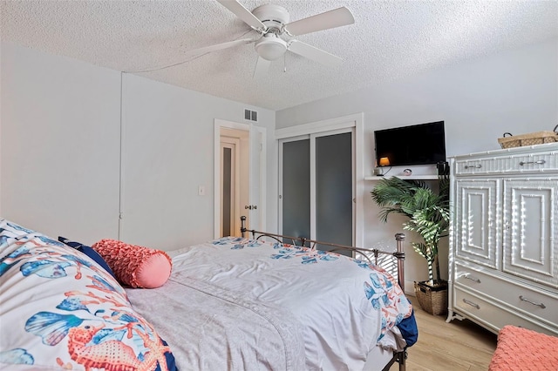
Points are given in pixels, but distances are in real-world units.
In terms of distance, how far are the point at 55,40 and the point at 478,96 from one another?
150 inches

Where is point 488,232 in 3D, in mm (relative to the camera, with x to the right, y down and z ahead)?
(1648, 373, 2172)

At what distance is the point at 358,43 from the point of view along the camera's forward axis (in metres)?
2.34

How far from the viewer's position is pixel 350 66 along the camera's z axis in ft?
9.31

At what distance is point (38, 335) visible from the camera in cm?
55

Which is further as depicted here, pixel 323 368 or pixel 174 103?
pixel 174 103

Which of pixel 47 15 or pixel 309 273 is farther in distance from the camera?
pixel 47 15

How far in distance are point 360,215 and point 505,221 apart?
160cm

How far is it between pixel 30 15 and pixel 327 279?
8.74ft

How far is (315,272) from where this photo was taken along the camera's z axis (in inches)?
62.5

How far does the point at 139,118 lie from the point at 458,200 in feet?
11.0

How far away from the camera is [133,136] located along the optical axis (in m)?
3.06

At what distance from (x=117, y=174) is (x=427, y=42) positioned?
10.6 feet

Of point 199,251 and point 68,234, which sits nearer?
point 199,251

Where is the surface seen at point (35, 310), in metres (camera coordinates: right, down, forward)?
(-0.51, 0.26, 0.58)

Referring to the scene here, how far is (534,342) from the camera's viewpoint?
1151 mm

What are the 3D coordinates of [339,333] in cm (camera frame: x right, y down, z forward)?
(27, 66, 124)

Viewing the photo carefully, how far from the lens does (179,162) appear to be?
343 centimetres

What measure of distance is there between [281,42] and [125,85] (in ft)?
6.54

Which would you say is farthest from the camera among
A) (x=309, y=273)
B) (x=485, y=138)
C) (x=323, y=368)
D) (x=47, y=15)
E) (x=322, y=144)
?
(x=322, y=144)

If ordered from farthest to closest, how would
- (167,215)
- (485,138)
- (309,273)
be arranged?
(167,215)
(485,138)
(309,273)

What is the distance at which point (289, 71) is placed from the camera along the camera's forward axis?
294 cm

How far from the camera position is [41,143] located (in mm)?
2484
